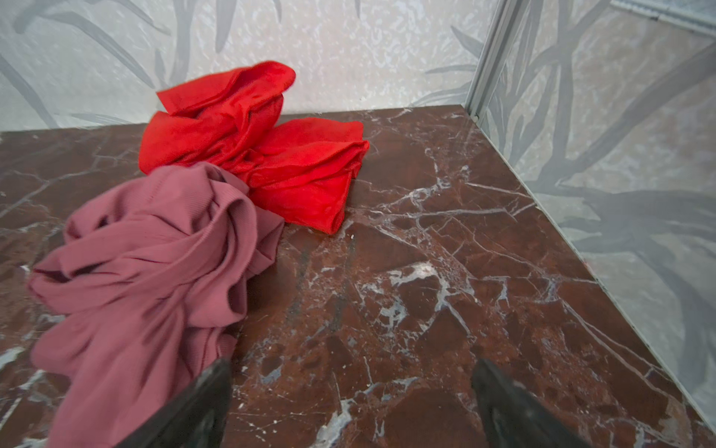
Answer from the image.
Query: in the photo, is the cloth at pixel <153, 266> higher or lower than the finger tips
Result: higher
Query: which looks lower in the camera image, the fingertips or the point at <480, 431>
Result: the point at <480, 431>
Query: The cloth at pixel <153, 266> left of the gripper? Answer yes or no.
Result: yes
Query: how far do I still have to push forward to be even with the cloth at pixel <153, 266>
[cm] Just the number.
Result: 9.8
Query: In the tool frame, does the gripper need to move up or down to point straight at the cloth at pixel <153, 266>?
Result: down
